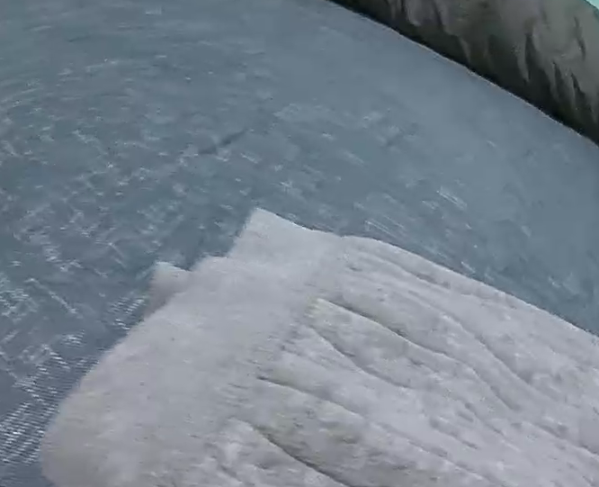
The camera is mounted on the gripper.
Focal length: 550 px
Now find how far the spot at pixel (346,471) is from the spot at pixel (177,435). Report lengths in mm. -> 46 millimetres.
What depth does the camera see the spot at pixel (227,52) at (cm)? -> 49 centimetres.
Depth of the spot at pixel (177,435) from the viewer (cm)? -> 13 centimetres.
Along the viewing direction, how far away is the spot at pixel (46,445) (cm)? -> 13 centimetres.
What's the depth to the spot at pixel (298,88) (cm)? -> 47 centimetres.
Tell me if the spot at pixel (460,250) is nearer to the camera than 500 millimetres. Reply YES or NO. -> YES.
